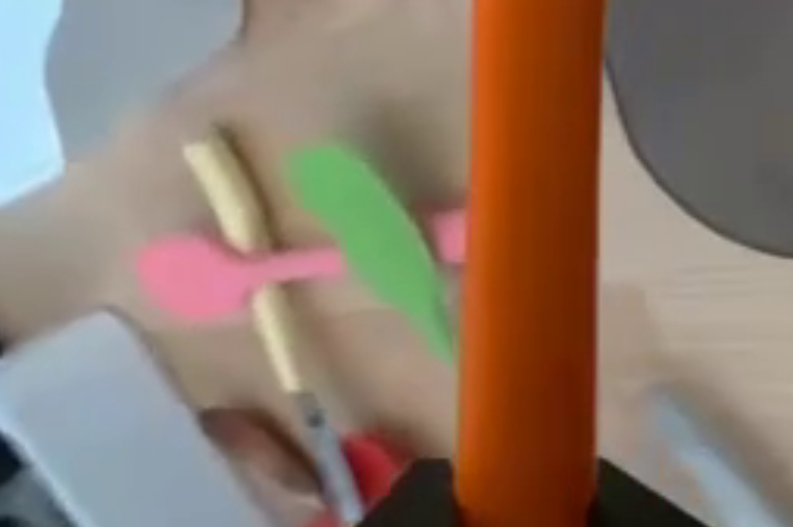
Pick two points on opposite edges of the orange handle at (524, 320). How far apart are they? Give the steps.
Actual span ≈ 1.2 cm
Endpoints: (462, 319), (594, 322)
Span in the image = √((594 − 462)² + (322 − 319)²) = 132 px
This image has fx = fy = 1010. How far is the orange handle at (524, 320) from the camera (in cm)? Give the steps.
Depth = focal length × actual span / span in the image = 1010 × 1.2 / 132 = 9.2 cm
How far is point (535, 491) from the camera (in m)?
0.09
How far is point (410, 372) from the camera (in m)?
0.40
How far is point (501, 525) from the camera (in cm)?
8.9
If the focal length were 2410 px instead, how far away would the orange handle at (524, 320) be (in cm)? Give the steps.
Depth = focal length × actual span / span in the image = 2410 × 1.2 / 132 = 21.9 cm
